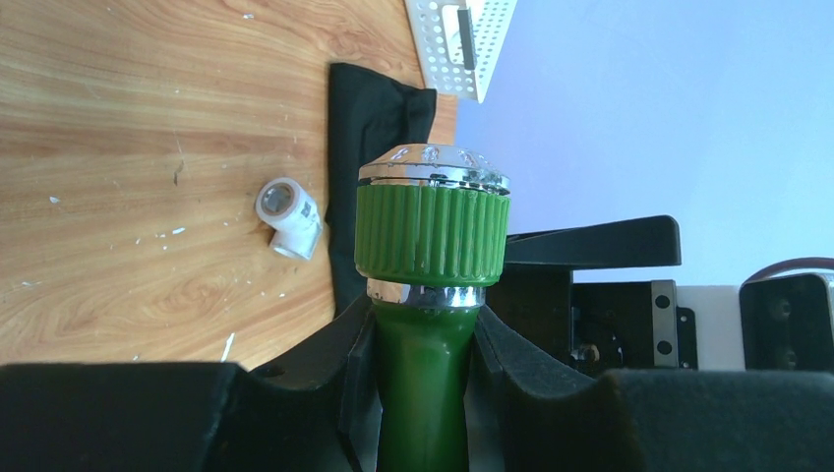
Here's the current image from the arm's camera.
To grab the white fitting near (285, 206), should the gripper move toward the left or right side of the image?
left

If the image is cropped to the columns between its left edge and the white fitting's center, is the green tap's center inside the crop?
no

